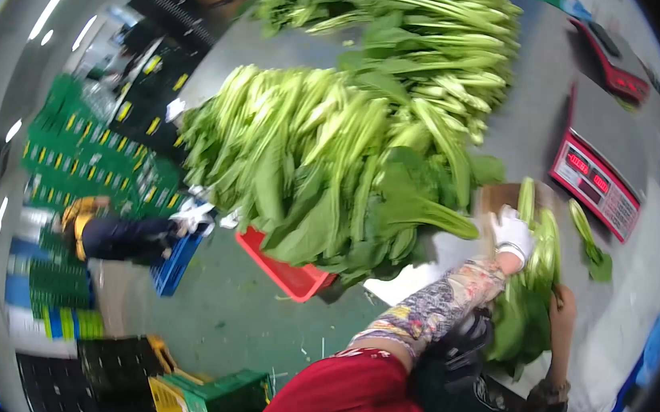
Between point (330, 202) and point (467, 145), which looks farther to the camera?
point (467, 145)

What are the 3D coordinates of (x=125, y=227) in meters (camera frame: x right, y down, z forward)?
(-1.479, 0.159, 1.322)

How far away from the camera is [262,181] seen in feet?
1.278

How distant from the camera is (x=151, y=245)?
1728 millimetres

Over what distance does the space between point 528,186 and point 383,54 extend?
16.84 inches

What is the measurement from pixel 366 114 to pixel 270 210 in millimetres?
225

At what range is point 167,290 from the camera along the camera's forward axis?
1.888m

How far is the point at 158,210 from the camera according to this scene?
1.614m

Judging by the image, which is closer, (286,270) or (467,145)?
(467,145)

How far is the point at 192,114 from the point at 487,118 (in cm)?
85.6

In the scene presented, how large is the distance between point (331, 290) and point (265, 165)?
112.9cm

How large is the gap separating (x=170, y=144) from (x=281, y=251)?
182.6 centimetres

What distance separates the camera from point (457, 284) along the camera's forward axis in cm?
30.4

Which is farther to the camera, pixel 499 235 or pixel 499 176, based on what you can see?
pixel 499 176

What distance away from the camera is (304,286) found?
4.114 ft

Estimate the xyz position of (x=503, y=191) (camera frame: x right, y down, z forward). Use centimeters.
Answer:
(39.6, -3.3, 45.5)

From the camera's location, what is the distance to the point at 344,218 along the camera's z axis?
1.251 ft

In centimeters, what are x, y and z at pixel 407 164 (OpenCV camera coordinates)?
(12.8, -6.7, 38.7)

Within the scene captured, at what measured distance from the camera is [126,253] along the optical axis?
1.587 meters

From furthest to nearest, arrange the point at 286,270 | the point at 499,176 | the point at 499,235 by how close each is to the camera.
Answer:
1. the point at 286,270
2. the point at 499,176
3. the point at 499,235

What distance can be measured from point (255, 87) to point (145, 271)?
2.500 meters

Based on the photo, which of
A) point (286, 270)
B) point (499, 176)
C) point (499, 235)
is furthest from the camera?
point (286, 270)

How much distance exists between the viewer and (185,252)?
181.4cm
